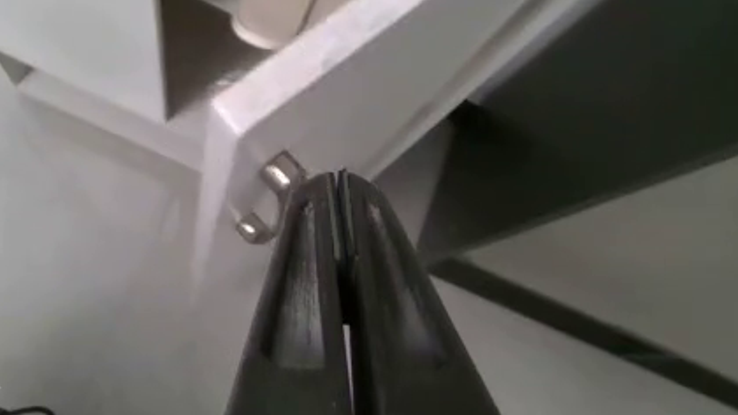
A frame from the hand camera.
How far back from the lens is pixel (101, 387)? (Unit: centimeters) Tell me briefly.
Around 89.8 cm.
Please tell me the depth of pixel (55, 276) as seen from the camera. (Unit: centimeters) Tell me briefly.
Its depth is about 90.5 cm.
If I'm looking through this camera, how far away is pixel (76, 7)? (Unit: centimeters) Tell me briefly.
59.8 cm or so.
